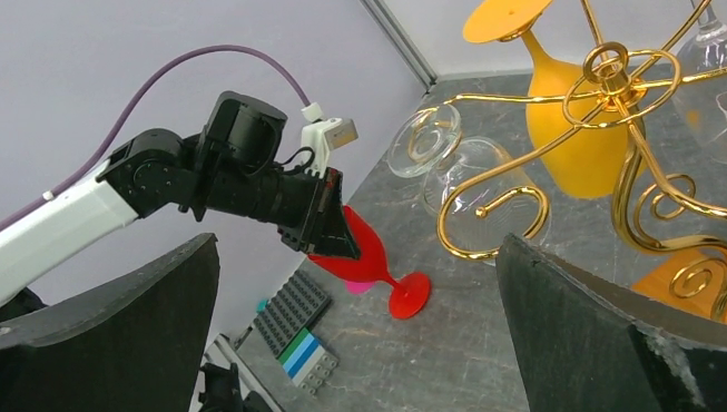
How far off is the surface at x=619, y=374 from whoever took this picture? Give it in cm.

8.0 cm.

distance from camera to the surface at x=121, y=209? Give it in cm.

45.2 cm.

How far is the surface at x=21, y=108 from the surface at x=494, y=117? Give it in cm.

76.1 cm.

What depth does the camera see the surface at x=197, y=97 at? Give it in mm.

857 mm.

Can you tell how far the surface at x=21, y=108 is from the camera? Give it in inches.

28.2 in.

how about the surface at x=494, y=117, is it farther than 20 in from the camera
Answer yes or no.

Yes.

